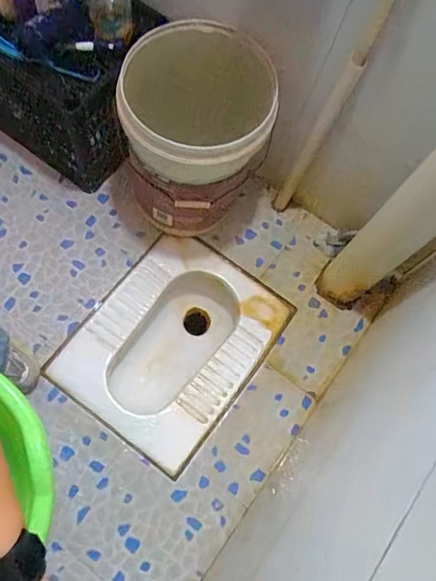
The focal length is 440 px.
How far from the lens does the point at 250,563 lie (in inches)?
35.00

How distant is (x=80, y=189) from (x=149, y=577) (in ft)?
3.13

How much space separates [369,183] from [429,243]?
7.78 inches

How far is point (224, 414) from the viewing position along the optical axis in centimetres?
103.4

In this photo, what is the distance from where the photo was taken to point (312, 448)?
1.00 metres

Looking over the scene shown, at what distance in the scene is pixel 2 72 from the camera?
104.9 centimetres

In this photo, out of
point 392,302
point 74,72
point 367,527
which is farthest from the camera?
point 392,302

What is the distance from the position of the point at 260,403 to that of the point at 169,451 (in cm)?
24.5

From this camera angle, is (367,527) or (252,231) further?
(252,231)

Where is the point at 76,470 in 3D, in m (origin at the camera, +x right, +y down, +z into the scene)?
(-0.317, 0.404, 0.930)

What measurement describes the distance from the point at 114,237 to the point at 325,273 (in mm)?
551

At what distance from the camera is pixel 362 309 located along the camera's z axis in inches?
44.64

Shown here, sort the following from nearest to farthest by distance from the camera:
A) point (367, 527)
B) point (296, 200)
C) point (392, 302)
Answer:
point (367, 527) → point (392, 302) → point (296, 200)

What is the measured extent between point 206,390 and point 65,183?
2.184 ft

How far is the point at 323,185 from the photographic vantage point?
1156 mm

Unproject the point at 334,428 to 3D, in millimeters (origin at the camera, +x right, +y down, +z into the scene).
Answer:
(264, 319, 1023)

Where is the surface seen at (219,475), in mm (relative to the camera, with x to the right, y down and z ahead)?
(3, 419, 967)

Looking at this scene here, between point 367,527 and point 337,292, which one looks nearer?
point 367,527

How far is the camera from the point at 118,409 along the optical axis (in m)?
1.01

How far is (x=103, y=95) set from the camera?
101.5 cm

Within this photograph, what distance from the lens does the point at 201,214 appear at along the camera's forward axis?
41.58 inches

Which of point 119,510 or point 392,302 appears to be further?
point 392,302

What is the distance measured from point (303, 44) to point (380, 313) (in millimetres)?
614
